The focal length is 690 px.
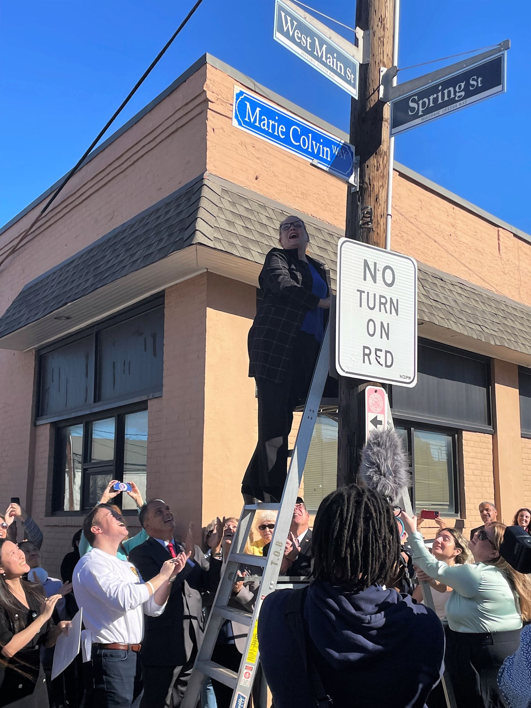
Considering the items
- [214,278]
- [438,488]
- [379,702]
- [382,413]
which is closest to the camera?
[379,702]

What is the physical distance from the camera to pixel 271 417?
4602 millimetres

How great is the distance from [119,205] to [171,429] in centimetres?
328

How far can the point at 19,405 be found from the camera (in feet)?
35.2

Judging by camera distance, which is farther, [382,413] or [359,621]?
[382,413]

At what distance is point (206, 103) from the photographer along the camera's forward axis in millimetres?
7555

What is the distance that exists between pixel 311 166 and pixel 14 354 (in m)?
5.78

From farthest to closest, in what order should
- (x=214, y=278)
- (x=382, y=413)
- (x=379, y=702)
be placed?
1. (x=214, y=278)
2. (x=382, y=413)
3. (x=379, y=702)

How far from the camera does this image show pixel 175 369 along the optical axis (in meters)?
7.51

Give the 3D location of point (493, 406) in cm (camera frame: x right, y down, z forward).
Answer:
(352, 82, 1070)

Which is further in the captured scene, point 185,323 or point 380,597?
point 185,323

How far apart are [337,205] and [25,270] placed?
537cm

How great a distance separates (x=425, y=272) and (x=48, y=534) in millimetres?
6283

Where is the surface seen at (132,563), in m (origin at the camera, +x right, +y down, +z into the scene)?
(-0.99, 1.57, 5.18)

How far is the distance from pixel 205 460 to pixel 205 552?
2.88 feet

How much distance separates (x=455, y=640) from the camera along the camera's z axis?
4.74 m

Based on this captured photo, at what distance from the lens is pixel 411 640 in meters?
2.13

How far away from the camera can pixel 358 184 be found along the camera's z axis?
184 inches

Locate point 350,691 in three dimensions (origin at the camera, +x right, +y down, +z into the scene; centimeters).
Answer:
(26, 103, 210)

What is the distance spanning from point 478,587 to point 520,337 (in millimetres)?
6569

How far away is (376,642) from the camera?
2.11 m

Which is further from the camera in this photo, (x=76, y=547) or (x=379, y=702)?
(x=76, y=547)

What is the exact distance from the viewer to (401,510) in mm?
3975
